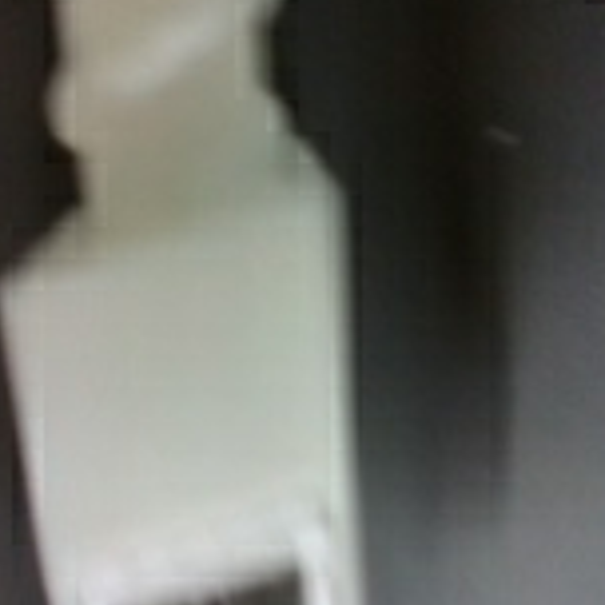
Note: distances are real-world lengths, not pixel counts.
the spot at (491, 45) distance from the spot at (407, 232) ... 1.8 centimetres
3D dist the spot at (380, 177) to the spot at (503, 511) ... 3.6 centimetres
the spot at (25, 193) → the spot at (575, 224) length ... 7.7 centimetres
